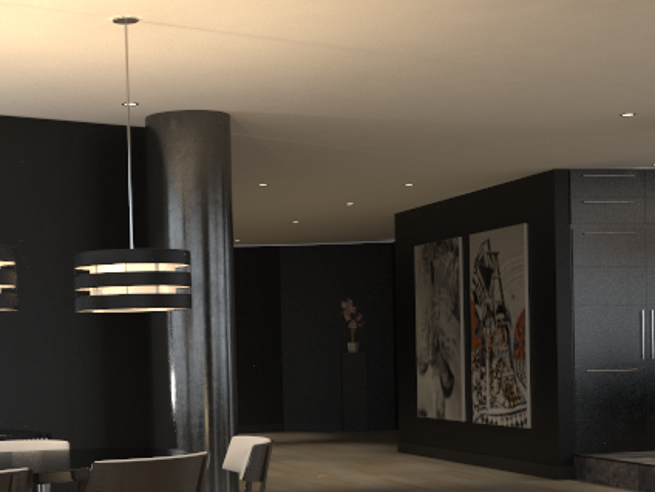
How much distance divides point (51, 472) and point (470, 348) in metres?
9.20

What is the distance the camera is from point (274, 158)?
11.0 meters

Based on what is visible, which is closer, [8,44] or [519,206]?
[8,44]

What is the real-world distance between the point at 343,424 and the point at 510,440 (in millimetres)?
6831

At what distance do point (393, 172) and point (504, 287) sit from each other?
1.81 meters

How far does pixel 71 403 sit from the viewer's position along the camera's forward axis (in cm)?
866

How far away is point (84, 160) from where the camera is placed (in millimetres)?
8873

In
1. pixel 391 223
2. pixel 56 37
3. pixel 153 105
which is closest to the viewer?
pixel 56 37

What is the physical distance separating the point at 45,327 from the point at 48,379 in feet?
1.11

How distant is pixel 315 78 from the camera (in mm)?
7875

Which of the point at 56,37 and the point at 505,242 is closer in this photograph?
the point at 56,37

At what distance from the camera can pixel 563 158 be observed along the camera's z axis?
1182cm

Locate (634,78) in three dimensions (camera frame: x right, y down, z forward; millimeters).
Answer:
(1751, -950, 8375)

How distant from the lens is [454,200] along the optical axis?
1442 cm

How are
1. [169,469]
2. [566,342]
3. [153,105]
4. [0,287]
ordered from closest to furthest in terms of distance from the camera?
[169,469], [0,287], [153,105], [566,342]

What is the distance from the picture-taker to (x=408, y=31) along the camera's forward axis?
270 inches

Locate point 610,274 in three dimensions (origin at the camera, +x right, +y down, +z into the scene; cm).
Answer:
(248, 28, 1254)

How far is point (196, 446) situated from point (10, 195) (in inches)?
77.6

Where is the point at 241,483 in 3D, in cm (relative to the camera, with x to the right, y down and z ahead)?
(-77, 217, 1237)

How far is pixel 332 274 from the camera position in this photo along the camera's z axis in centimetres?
2020

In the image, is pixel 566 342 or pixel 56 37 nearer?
pixel 56 37

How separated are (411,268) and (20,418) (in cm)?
767

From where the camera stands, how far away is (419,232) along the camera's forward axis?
15.3 meters
